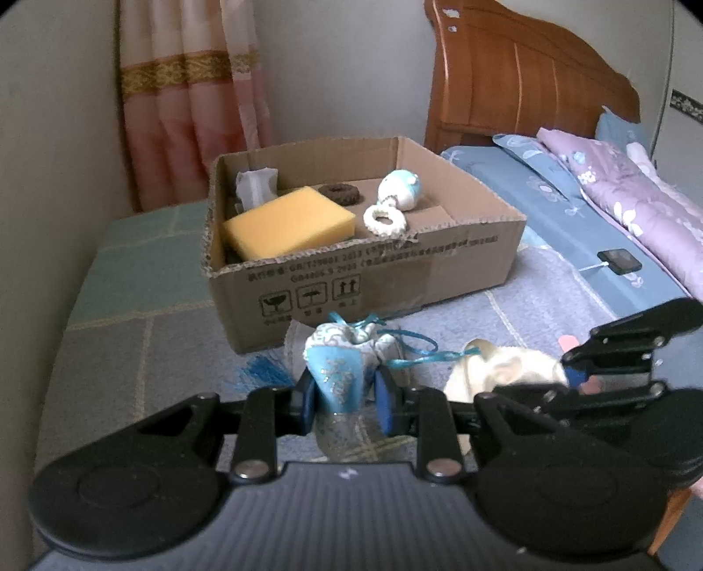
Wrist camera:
* **closest between the spot at pixel (275, 341) and the spot at pixel (316, 391):** spot at pixel (316, 391)
* **true distance the spot at pixel (316, 391) to the spot at pixel (347, 80) (centimeters):** 112.0
* **the spot at pixel (401, 110) range from camera (centimeters):** 107.1
